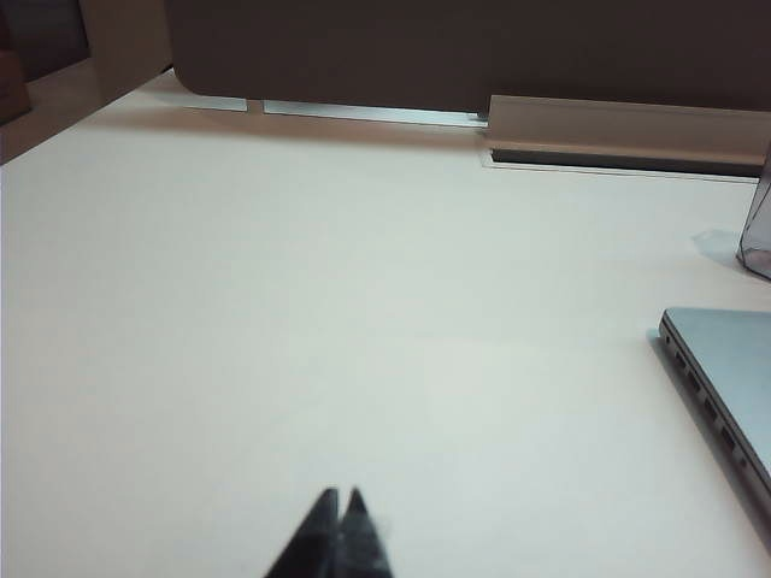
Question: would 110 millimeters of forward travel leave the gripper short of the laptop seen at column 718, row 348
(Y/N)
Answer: Y

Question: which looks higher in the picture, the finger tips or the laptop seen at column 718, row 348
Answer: The laptop seen at column 718, row 348

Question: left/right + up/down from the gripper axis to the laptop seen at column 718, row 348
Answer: Right: 20.1 centimeters / down: 11.1 centimeters

